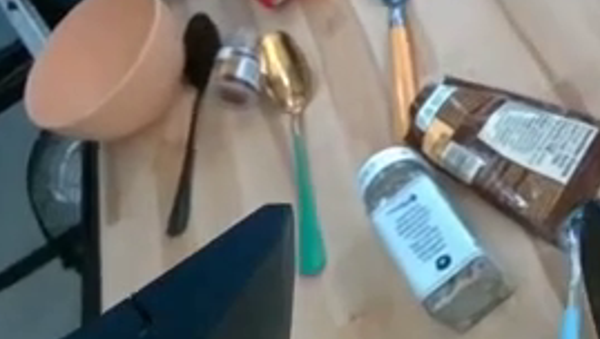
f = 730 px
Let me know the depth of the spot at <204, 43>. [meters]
About 0.642m

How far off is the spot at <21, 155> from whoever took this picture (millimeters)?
About 2499mm

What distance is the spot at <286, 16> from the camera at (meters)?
About 0.622m

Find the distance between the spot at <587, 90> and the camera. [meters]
About 0.424m

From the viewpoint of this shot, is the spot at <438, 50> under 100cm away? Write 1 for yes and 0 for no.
1

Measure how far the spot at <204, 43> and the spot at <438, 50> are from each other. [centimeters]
About 22.7cm

